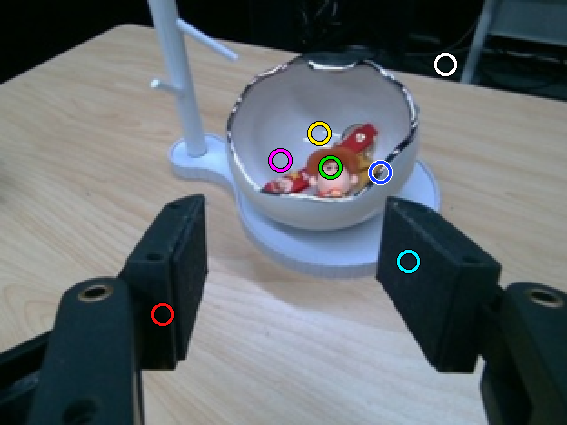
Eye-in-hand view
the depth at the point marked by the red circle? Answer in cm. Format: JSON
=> {"value_cm": 7.4}
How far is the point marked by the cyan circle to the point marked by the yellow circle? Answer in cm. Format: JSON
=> {"value_cm": 26.1}
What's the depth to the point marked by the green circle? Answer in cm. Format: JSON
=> {"value_cm": 29.0}
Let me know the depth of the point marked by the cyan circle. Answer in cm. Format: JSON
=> {"value_cm": 9.2}
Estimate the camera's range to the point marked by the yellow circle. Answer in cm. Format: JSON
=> {"value_cm": 34.0}
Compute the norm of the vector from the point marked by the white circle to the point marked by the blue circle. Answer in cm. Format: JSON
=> {"value_cm": 182.9}
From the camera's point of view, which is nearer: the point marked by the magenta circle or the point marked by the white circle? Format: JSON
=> {"value": "point marked by the magenta circle"}
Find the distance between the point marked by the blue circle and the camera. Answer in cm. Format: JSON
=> {"value_cm": 23.8}
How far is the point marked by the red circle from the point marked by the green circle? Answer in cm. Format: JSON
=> {"value_cm": 23.0}
